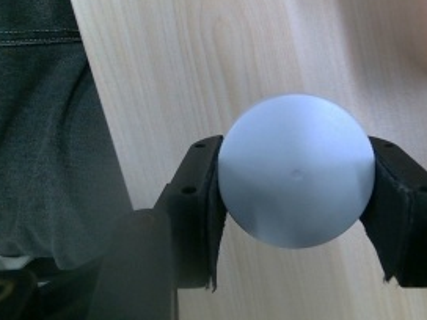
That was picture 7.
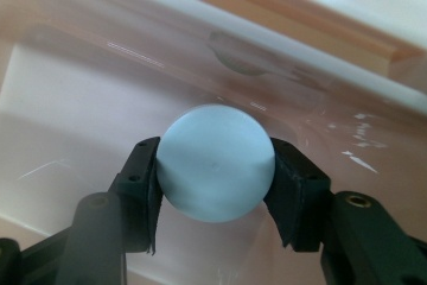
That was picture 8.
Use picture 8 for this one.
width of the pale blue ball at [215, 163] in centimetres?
Roughly 4.0 centimeters
